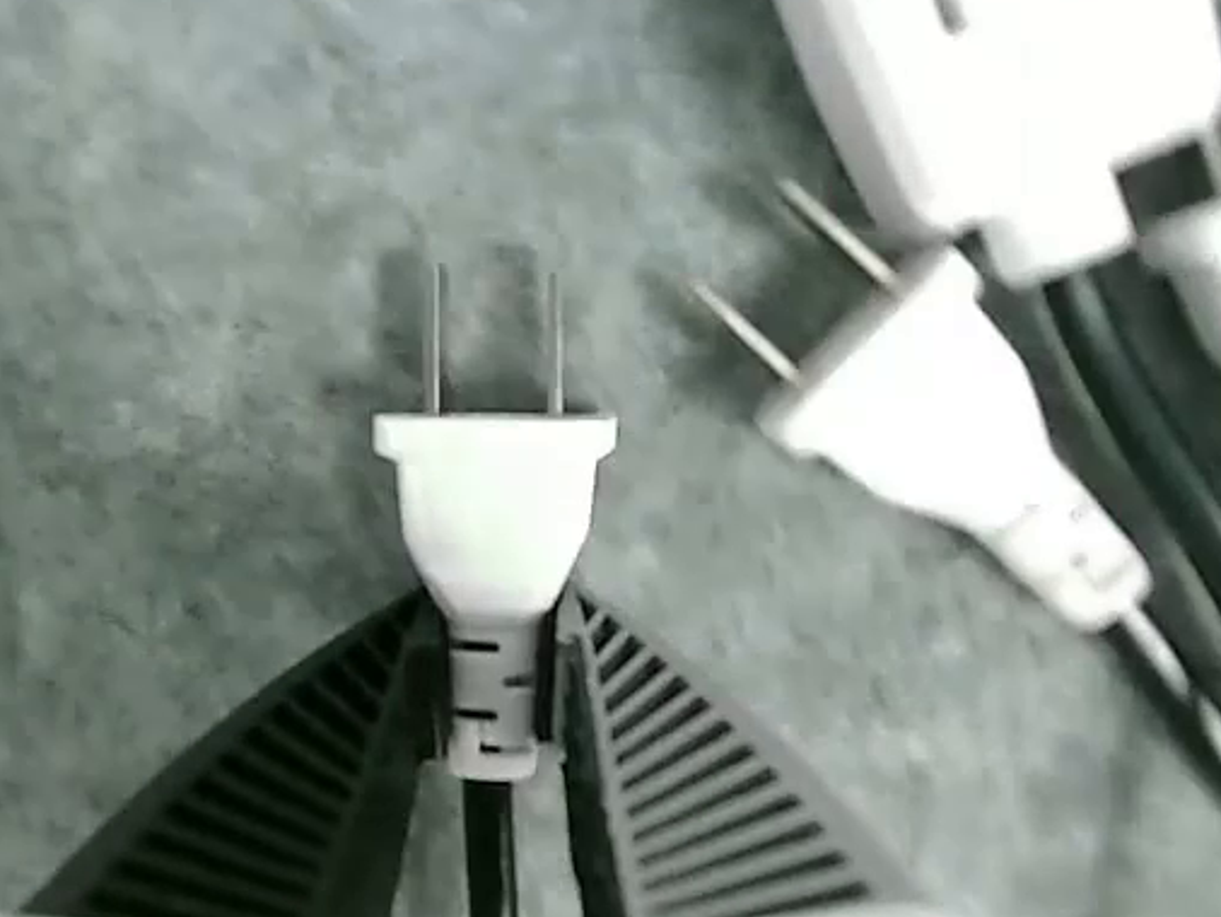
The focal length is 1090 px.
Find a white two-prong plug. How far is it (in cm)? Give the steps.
Pixel: (918, 404)
Opposite edges: (886, 499), (992, 324)
Size in the image = √((992 - 886)² + (499 - 324)²) = 205 px
True size ≈ 1.6 cm
Depth = focal length × true size / size in the image = 1090 × 1.6 / 205 = 8.5 cm
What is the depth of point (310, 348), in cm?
9.7
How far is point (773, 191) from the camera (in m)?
0.090
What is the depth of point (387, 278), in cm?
9.5
